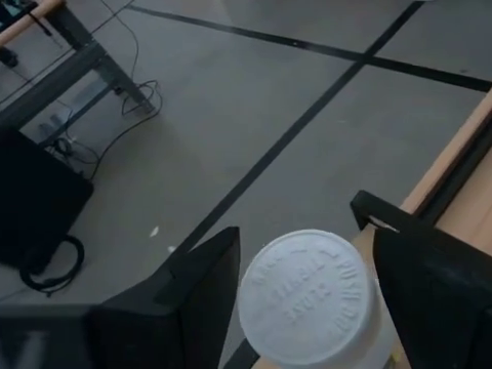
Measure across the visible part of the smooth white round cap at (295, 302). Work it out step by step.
Physical size ≈ 3.9 cm
Edges: (242, 324), (368, 274)
Size in pixels = √((368 − 242)² + (324 − 274)²) = 136 px
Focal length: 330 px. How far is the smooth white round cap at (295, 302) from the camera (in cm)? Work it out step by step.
Depth = focal length × physical size / size in pixels = 330 × 3.9 / 136 = 9.5 cm
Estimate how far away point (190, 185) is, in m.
1.795
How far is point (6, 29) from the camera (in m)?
1.798
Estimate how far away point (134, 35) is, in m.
3.378
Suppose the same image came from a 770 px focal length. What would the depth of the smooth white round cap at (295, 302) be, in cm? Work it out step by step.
Depth = focal length × physical size / size in pixels = 770 × 3.9 / 136 = 22.1 cm
